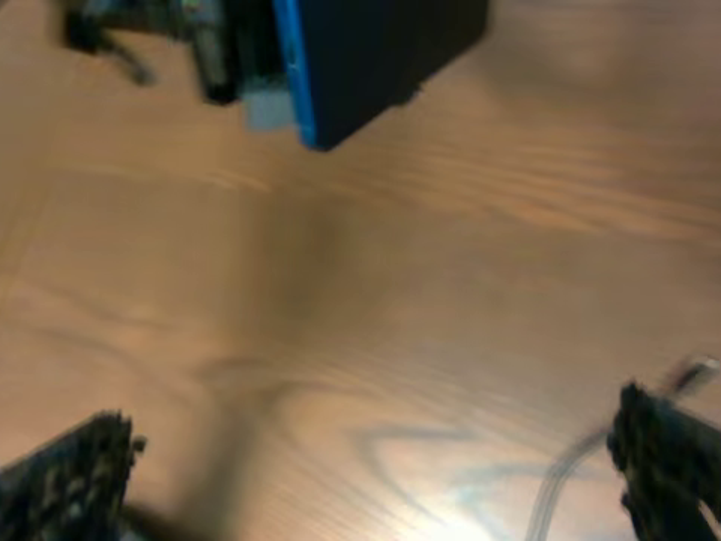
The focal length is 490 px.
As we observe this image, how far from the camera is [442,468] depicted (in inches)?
15.37

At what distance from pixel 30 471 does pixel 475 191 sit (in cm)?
41.4

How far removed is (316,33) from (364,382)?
0.34 metres

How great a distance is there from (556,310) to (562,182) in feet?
0.36

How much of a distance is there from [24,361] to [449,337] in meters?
0.62

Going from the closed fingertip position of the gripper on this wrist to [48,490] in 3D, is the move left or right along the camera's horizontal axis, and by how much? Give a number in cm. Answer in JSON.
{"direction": "left", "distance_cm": 4.5}

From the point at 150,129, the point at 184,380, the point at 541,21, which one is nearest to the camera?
the point at 541,21

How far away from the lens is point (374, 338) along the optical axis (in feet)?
1.47

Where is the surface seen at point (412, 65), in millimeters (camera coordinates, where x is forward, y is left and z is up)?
(207, -22, 87)

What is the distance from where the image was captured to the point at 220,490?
480 millimetres

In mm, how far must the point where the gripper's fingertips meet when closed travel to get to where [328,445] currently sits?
368

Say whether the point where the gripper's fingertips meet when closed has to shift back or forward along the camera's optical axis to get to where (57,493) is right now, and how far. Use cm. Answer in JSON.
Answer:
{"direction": "back", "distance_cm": 2.1}

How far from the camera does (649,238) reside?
367 millimetres

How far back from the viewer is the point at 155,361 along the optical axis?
1.861 ft

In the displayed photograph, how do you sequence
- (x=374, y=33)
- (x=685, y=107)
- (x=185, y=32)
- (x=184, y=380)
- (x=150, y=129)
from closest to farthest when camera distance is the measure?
(x=374, y=33)
(x=185, y=32)
(x=685, y=107)
(x=184, y=380)
(x=150, y=129)

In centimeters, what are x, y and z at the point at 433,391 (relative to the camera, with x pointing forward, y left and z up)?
(41.0, -6.1, -10.1)

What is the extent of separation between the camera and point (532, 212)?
41.2 cm

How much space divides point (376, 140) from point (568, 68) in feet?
0.62

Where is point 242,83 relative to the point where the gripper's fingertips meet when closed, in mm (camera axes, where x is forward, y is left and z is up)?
(137, 55, 124)

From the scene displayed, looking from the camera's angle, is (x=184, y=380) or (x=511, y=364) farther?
(x=184, y=380)

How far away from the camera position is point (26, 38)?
2.653 feet

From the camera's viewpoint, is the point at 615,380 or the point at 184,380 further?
the point at 184,380

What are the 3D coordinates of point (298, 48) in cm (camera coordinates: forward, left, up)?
(15.3, 2.0, 7.0)

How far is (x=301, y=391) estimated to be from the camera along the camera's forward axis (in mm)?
468

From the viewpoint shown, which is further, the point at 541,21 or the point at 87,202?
the point at 87,202

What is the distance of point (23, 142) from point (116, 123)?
0.20 m

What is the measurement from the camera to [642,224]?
372mm
